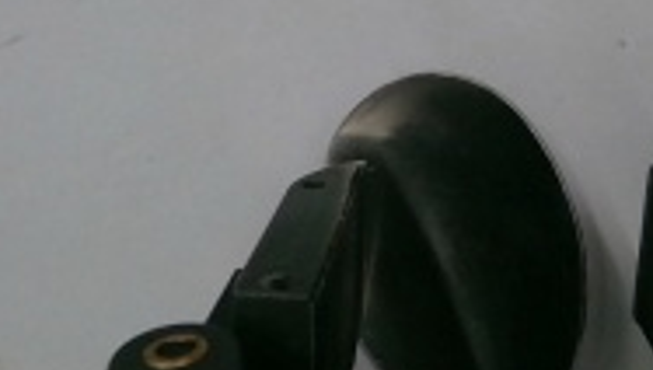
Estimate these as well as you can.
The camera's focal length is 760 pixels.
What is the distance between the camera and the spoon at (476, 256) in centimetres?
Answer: Around 8.4 cm.
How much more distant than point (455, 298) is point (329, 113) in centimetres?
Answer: Close to 4.3 cm.
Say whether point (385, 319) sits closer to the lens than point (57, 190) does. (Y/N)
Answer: Y
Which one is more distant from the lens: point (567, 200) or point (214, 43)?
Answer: My answer is point (214, 43).
